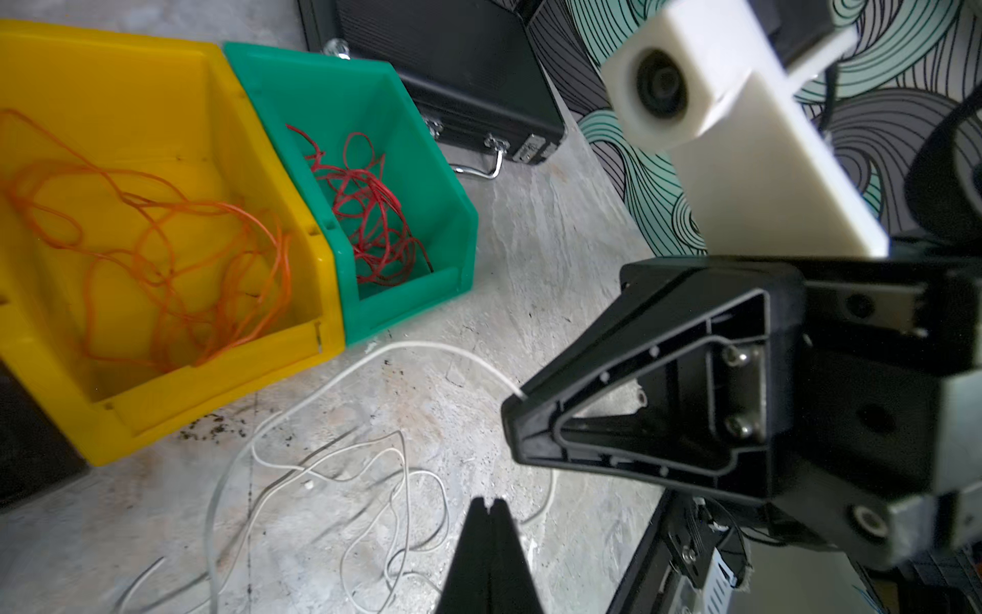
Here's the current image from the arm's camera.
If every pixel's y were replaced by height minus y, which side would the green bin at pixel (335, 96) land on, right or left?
left
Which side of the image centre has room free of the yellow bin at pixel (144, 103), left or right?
right
